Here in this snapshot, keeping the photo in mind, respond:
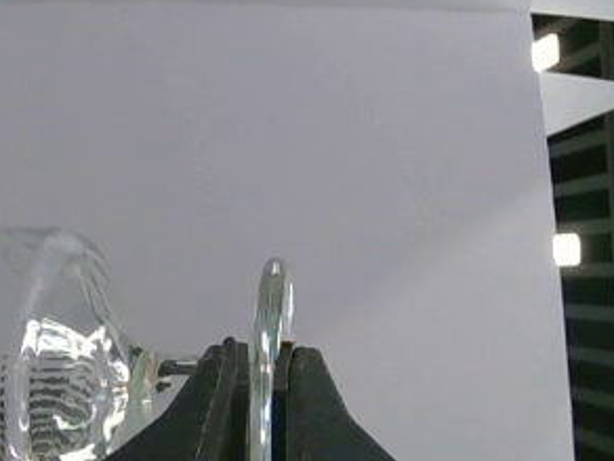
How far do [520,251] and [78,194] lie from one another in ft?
1.577

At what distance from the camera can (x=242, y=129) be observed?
0.882m

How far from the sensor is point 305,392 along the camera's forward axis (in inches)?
4.40

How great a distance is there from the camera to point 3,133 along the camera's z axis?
0.836 metres

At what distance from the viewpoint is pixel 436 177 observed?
2.997ft

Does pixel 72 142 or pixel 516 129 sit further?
pixel 516 129

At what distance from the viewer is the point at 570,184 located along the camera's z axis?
2.951 m

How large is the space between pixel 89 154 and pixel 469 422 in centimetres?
49.2

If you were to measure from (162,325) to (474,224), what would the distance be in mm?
355

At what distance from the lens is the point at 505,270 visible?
2.996 feet

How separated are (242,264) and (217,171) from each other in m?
0.101

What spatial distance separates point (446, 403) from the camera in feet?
2.903

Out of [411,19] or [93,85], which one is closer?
[93,85]

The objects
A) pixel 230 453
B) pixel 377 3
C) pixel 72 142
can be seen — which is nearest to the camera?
pixel 230 453

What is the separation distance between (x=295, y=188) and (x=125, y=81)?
8.29 inches

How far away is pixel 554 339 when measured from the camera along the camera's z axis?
913 mm

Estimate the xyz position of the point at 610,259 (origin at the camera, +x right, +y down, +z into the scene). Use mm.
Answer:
(1011, 99, 2741)

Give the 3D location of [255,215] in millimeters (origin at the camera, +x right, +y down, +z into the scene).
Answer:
(-55, -15, 874)

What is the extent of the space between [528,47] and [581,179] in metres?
2.057

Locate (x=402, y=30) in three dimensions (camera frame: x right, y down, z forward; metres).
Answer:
(0.107, -0.224, 0.931)

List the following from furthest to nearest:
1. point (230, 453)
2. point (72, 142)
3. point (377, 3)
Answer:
1. point (377, 3)
2. point (72, 142)
3. point (230, 453)

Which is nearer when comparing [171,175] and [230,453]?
[230,453]

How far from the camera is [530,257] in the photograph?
3.019ft
